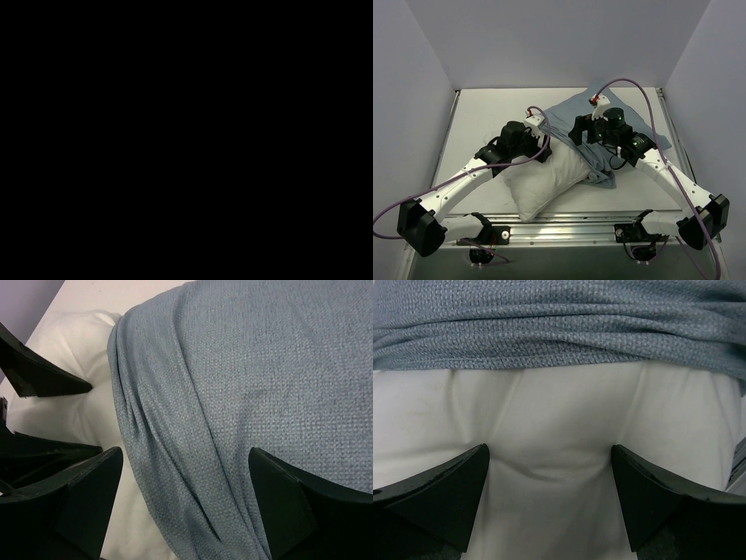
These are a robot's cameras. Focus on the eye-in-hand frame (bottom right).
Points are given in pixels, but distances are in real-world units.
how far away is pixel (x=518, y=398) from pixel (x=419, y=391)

about 6.0 cm

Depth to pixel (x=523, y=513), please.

about 14.8 cm

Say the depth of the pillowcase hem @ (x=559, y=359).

about 13.9 cm

